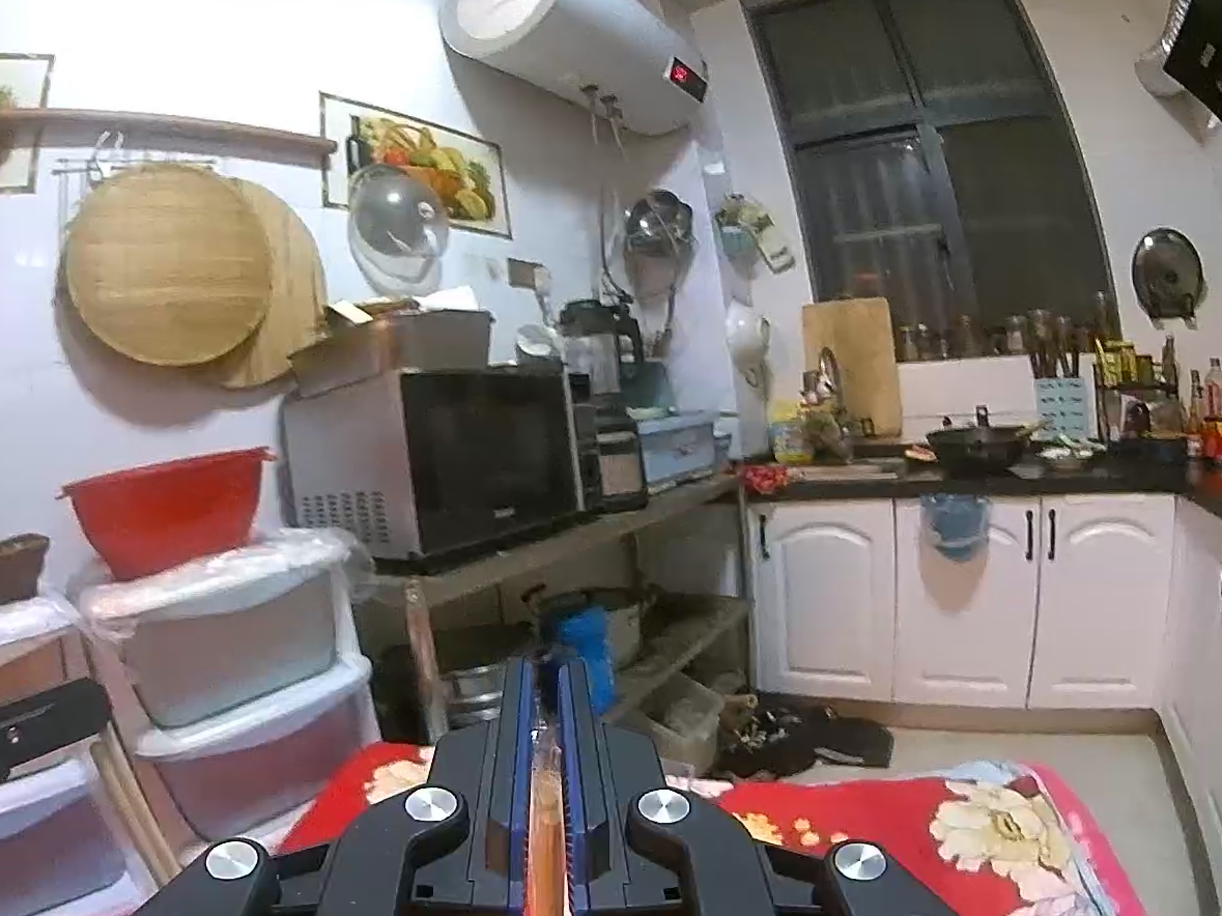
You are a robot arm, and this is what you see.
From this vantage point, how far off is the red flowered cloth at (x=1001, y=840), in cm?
That's 39.4cm.

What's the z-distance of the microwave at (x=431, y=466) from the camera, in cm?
Somewhere near 88.1cm.

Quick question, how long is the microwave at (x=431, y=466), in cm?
Best guess, 50.7cm.

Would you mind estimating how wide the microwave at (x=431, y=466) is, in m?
0.268m or so.

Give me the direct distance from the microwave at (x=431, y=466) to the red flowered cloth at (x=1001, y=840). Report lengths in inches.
I get 32.2in.

